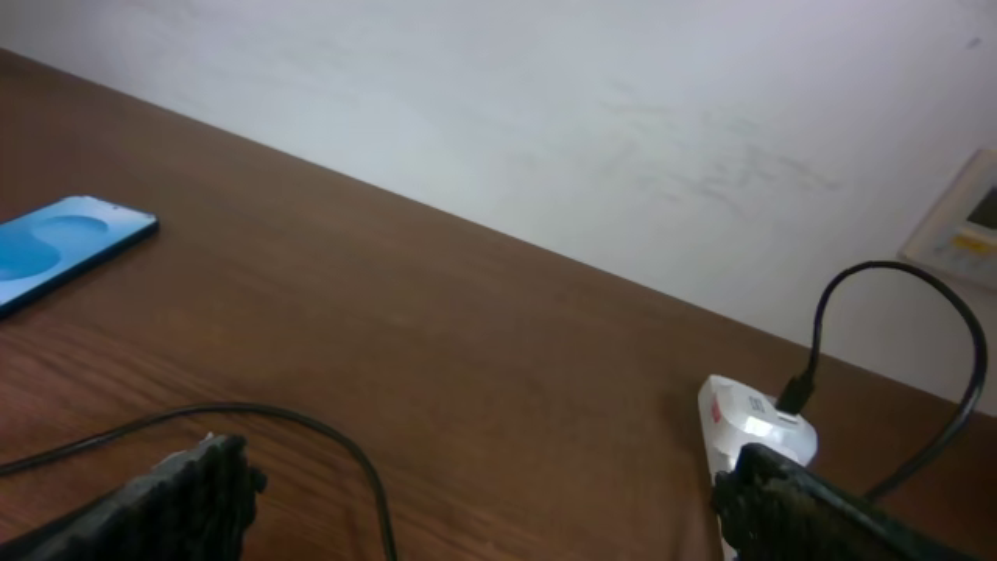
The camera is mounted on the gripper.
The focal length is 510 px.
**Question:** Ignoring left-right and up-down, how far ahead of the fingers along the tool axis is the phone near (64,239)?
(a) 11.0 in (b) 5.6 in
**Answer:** a

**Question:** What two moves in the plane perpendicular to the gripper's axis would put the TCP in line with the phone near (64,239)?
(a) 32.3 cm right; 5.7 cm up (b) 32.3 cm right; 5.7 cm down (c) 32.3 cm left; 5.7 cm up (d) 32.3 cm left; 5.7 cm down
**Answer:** d

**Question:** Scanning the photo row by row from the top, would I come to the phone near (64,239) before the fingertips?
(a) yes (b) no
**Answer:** a

